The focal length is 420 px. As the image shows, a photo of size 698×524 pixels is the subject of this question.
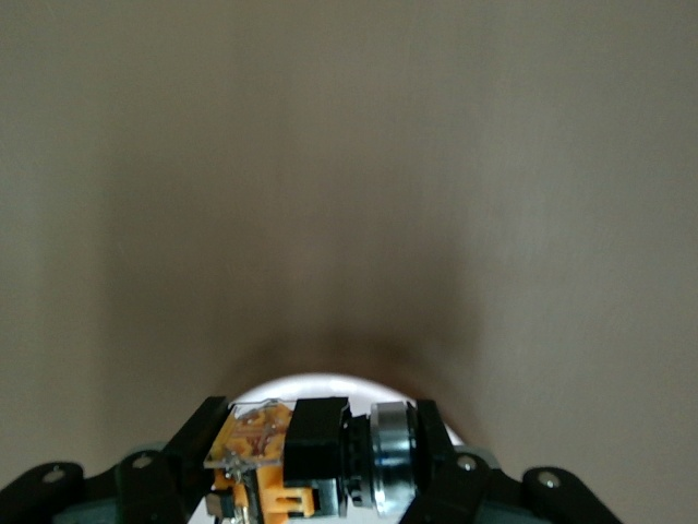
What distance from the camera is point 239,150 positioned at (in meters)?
0.25

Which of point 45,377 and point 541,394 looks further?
point 45,377

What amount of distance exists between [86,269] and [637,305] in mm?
323

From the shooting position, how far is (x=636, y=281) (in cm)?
21.0

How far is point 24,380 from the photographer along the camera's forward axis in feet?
0.94

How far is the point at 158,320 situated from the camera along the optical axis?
0.26 meters

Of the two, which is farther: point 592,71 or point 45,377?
point 45,377

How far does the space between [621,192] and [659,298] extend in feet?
0.18

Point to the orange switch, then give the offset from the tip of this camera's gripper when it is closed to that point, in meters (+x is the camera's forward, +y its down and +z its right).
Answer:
(311, 454), offset (-0.045, -0.006, -0.001)

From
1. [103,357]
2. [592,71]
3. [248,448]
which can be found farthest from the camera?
[103,357]

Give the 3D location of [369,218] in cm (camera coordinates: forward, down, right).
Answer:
(23.5, -2.5, 1.0)

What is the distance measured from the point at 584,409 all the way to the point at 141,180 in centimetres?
28.6

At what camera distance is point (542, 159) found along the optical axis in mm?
216

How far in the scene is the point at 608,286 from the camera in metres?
0.21

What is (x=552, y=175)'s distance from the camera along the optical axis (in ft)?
0.71

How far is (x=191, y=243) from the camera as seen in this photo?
258 mm

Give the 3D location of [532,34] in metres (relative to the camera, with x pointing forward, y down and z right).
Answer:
(0.215, -0.118, 0.093)

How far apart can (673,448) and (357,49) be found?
26.4 centimetres
